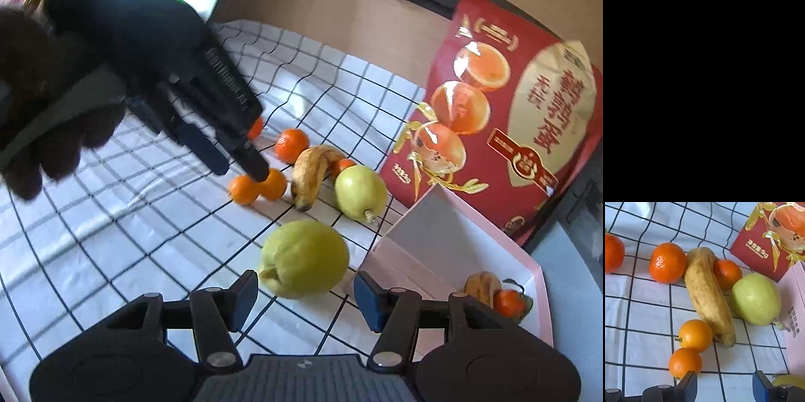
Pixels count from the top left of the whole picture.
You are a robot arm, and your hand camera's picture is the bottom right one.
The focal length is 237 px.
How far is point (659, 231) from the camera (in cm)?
31.1
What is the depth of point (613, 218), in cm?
26.9
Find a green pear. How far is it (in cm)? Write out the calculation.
Position in the image: (756, 299)
Edge pixels: (739, 279), (774, 320)
Size in the image = √((774 − 739)² + (320 − 279)²) = 54 px
Real size ≈ 6.4 cm
Distance from the camera = focal length × real size ÷ size in the image = 237 × 6.4 ÷ 54 = 28.1 cm
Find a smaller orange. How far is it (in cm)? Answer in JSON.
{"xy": [727, 274], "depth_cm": 29.4}
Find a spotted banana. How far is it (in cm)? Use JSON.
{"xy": [709, 297], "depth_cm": 25.0}
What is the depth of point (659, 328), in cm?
23.6
